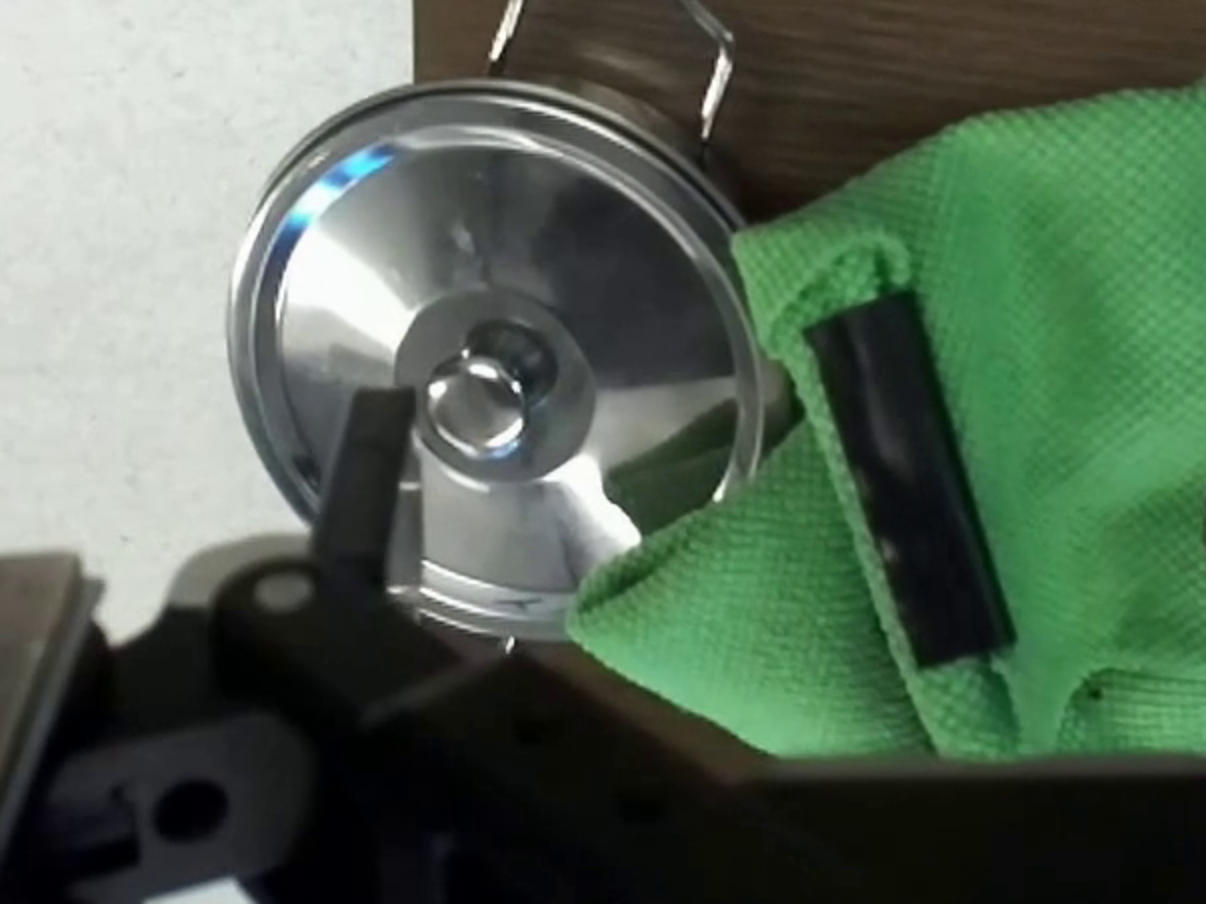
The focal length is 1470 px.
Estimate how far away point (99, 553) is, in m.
1.325
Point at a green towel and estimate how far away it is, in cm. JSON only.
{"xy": [1127, 297], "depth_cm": 20.9}
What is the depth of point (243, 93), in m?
1.115
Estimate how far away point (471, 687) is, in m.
0.097
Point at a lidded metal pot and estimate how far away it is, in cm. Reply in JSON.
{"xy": [519, 327], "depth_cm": 26.3}
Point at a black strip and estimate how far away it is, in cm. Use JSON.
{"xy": [911, 483], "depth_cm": 21.3}
